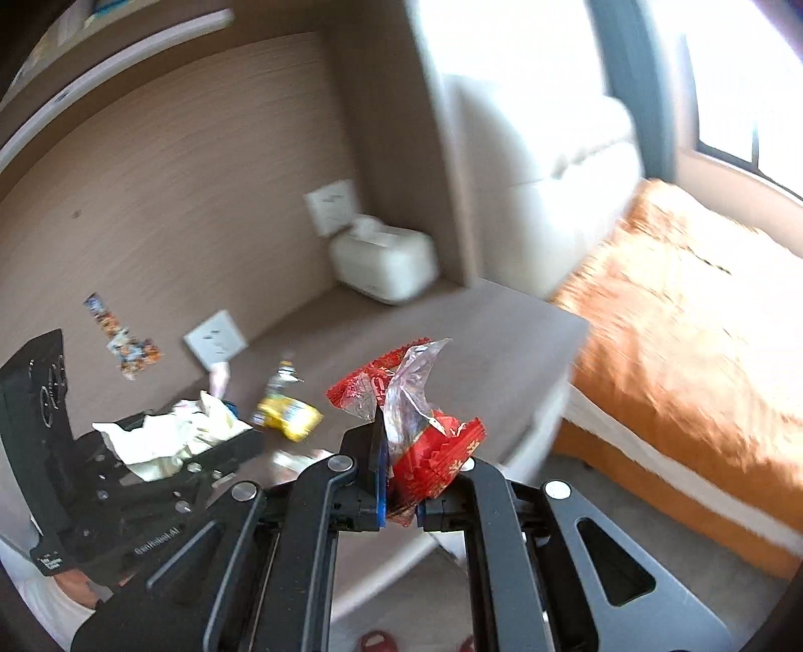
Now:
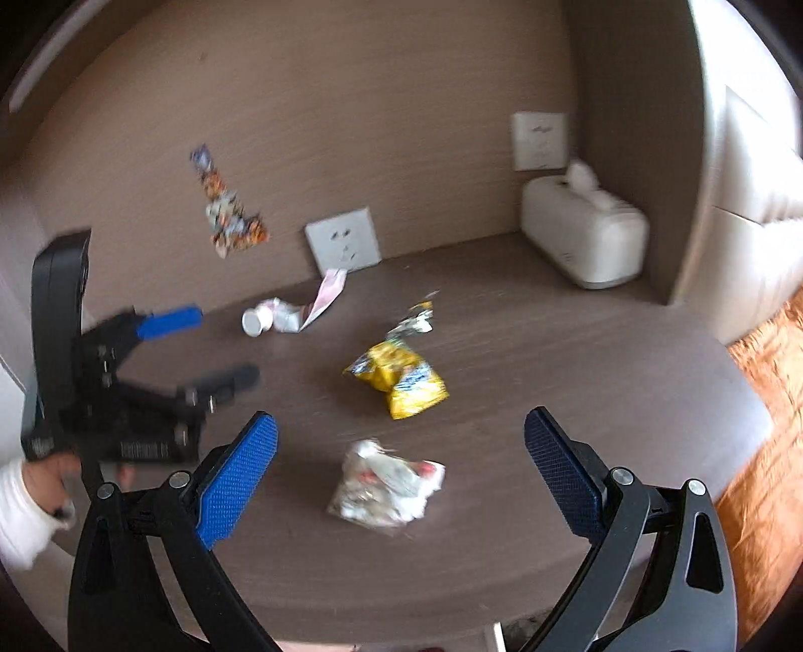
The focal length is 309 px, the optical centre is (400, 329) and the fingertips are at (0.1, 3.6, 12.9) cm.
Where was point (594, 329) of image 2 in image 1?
[416, 330]
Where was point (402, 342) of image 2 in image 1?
[278, 393]
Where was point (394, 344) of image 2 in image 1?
[273, 396]
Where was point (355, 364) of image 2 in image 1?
[254, 418]
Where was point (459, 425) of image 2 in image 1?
[338, 429]
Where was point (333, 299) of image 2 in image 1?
[224, 385]
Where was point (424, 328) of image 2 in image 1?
[290, 379]
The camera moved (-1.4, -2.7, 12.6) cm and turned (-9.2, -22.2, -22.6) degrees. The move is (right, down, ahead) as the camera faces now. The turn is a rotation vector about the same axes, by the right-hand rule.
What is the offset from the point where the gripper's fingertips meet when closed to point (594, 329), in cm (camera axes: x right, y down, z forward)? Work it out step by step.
Match in image 1: (416, 330)
Lens distortion: too large to triangulate
Depth by eye ≈ 27.0 cm
Right of the camera ≈ 19.9 cm
Down from the camera ≈ 0.0 cm
From the fingertips = (right, down, depth) − fingertips = (19.9, 0.0, 27.0) − (0.1, 3.6, 12.9) = (19.8, -3.6, 14.1) cm
Is that point where the fingertips would close? no
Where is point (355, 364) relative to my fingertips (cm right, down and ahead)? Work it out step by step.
Match in image 1: (254, 418)
Lens distortion: too large to triangulate
Depth by eye ≈ 25.7 cm
Right of the camera = (x − centre x) × depth / focal length = (355 − 400) × 25.7 / 309 = -3.7 cm
Down from the camera = (y − centre y) × depth / focal length = (364 − 329) × 25.7 / 309 = 2.9 cm
From the fingertips = (right, down, depth) − fingertips = (-3.7, 2.9, 25.7) − (0.1, 3.6, 12.9) = (-3.8, -0.7, 12.8) cm
Is that point where the fingertips would close? no
